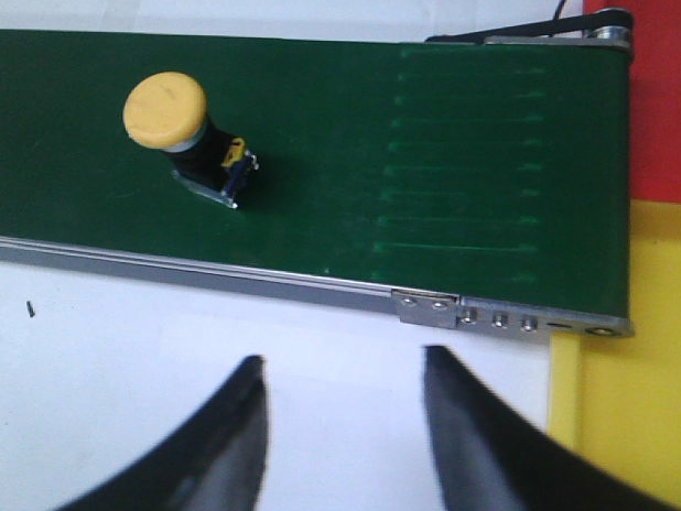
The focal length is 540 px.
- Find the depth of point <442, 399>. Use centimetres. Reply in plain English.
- The distance from the camera to point <442, 399> is 9.7 cm.
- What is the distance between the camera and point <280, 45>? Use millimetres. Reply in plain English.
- Point <280, 45> sits 331 mm from the camera.
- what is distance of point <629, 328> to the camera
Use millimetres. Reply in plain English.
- The range from the camera to point <629, 328> is 251 mm.
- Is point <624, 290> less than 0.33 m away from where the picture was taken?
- Yes
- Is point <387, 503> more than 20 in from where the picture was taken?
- No
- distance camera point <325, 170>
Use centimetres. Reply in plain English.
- Point <325, 170> is at a depth of 30.1 cm.
